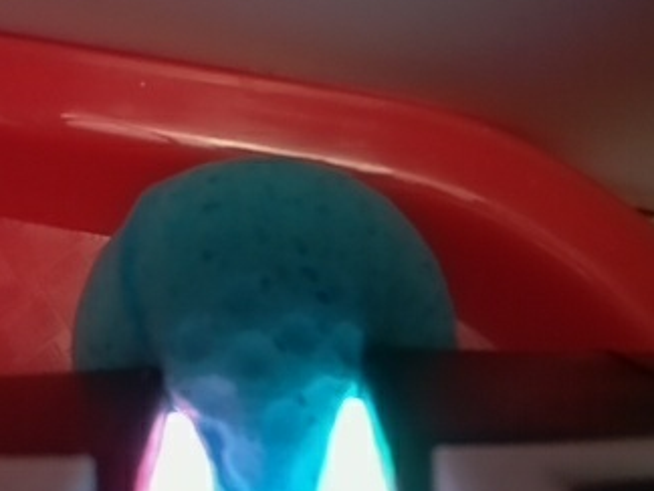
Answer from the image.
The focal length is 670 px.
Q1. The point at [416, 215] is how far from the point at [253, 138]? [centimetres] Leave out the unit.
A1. 2.1

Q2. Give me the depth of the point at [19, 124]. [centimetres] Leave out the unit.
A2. 6.9

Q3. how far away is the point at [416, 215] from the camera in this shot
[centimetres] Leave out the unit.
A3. 7.8

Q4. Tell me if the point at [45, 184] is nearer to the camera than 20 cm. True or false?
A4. True.

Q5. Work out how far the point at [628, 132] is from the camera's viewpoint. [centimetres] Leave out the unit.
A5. 7.9

